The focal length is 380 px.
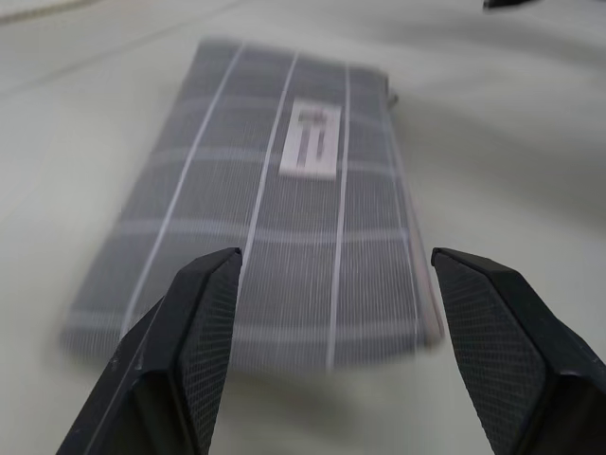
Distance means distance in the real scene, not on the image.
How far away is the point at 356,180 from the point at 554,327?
113mm

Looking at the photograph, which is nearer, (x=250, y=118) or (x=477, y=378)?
(x=477, y=378)

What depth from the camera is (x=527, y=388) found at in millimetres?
61

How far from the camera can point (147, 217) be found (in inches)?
5.88

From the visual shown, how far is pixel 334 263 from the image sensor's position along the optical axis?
13.8 cm

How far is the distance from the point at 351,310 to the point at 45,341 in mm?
102

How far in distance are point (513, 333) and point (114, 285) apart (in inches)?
4.78

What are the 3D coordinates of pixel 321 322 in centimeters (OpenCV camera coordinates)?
(0.6, 3.0, 12.3)

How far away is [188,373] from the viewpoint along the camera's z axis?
0.06m

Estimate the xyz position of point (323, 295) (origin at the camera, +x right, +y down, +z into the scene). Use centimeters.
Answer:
(0.7, 2.3, 12.9)

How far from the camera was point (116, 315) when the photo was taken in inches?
4.82

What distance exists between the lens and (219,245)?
141 mm

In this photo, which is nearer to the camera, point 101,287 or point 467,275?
point 467,275

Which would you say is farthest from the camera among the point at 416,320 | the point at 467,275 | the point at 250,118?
the point at 250,118

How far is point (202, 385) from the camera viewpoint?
0.07 metres

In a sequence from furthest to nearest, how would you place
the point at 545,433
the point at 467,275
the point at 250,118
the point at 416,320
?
the point at 250,118
the point at 416,320
the point at 467,275
the point at 545,433

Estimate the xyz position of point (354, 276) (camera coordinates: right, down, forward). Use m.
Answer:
(0.019, 0.017, 0.135)

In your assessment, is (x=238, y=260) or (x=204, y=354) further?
(x=238, y=260)

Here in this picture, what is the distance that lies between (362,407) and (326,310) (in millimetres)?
31

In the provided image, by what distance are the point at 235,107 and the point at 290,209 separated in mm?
74

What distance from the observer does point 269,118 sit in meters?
0.19

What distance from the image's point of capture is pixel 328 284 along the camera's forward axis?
0.13 m
